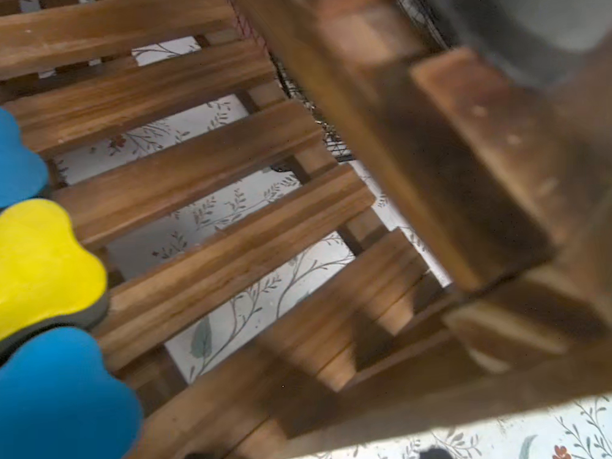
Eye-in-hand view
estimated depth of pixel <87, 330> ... 12.6 centimetres
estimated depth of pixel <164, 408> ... 13.1 centimetres
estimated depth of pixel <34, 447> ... 10.2 centimetres
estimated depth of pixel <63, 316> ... 11.7 centimetres
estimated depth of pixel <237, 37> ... 22.0 centimetres
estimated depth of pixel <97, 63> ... 18.8 centimetres
